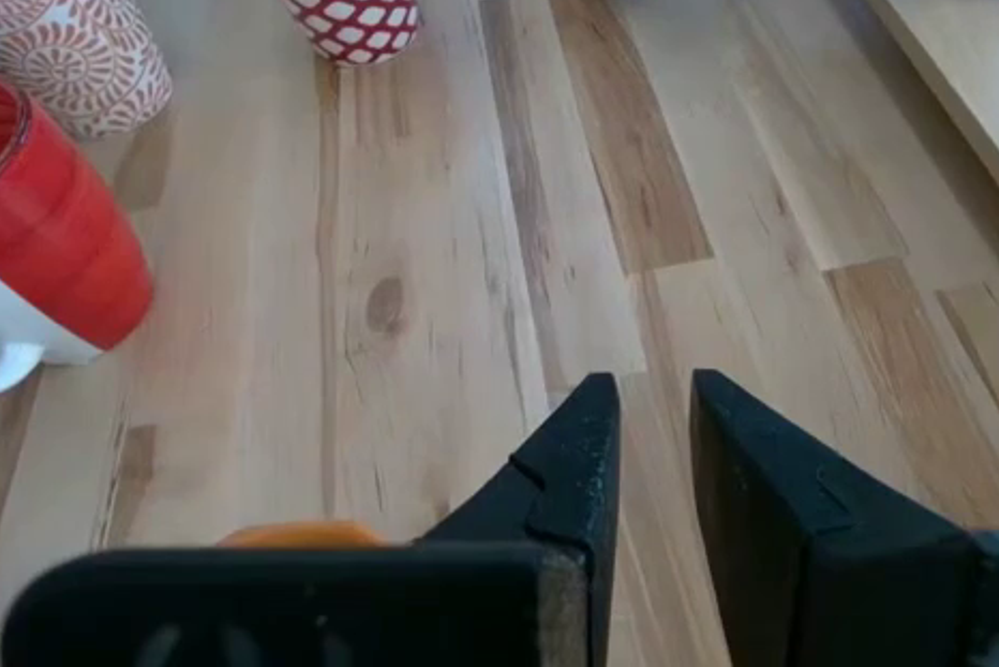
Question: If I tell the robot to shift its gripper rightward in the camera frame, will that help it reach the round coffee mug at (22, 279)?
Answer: no

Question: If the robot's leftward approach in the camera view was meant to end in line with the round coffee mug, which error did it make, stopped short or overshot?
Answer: stopped short

